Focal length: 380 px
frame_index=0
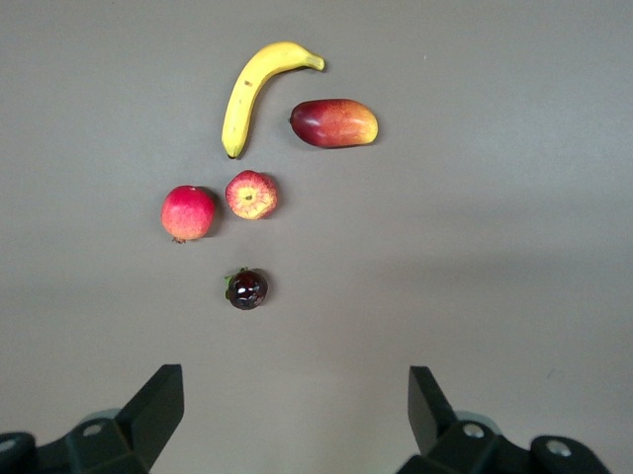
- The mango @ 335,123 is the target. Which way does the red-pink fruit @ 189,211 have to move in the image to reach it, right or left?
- right
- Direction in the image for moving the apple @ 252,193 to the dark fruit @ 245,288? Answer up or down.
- down
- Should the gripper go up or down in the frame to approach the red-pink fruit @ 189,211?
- up
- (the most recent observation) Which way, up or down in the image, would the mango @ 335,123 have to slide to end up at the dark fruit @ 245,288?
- down
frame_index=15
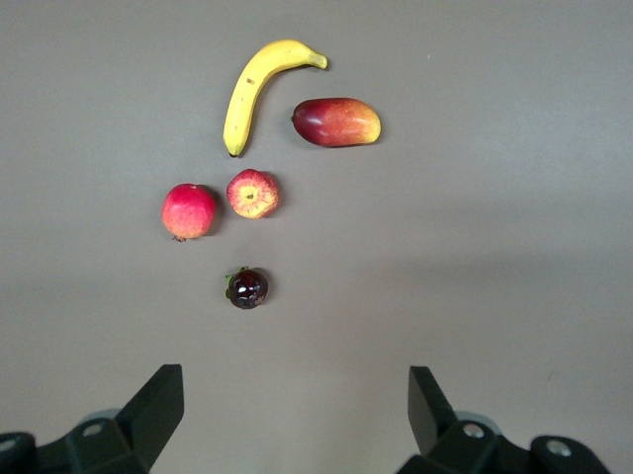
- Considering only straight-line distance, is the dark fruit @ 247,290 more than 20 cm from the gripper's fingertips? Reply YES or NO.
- YES
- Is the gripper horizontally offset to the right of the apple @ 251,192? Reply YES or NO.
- YES
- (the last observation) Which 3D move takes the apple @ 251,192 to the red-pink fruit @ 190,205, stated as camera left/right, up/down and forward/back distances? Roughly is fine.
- 9 cm left, 2 cm down, 1 cm forward
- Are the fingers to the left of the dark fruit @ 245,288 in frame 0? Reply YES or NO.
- NO
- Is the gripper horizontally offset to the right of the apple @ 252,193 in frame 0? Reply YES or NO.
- YES
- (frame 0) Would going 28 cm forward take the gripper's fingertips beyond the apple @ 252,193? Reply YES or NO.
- NO
